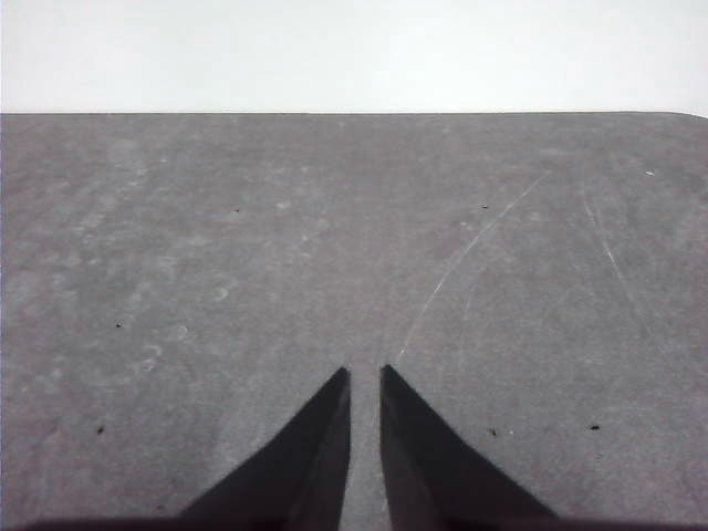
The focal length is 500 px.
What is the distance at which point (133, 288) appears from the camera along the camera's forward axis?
0.35 meters

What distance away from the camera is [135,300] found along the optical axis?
1.118 ft

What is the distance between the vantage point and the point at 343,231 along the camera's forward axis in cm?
42.8

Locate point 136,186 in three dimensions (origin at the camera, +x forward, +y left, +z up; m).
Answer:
(0.492, 0.222, 0.076)

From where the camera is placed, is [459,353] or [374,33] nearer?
[459,353]

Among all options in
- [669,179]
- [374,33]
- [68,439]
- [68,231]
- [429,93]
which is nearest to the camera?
[68,439]

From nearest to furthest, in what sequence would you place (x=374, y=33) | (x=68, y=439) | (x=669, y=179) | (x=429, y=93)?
(x=68, y=439) → (x=669, y=179) → (x=374, y=33) → (x=429, y=93)

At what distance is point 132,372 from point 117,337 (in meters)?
0.03

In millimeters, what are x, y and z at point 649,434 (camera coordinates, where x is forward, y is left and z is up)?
(257, -147, -87)

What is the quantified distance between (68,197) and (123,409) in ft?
0.96

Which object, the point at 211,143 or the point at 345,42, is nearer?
the point at 211,143

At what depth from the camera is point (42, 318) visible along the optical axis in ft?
1.06

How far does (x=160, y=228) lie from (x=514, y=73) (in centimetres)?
50.4

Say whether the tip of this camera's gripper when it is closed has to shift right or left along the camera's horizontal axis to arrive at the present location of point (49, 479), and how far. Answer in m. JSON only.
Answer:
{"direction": "left", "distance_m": 0.144}

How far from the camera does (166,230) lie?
42.1 cm

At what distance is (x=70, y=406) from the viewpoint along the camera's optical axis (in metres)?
0.26

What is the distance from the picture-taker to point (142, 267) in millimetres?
375

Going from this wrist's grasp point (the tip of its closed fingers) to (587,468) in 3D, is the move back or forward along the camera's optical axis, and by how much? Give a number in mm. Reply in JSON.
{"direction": "forward", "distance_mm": 117}

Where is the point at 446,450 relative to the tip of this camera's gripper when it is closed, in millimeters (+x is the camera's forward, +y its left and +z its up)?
(-41, -13, -1)

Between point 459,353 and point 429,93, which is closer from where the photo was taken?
point 459,353

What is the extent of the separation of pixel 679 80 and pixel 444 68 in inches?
12.86

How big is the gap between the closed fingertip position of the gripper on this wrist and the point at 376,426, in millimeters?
145

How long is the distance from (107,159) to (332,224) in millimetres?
286

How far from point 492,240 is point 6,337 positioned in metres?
0.35

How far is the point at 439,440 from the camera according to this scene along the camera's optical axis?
8.6 cm

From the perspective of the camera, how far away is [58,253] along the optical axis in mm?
387

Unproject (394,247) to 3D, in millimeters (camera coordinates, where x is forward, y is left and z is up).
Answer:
(408, -26, 14)
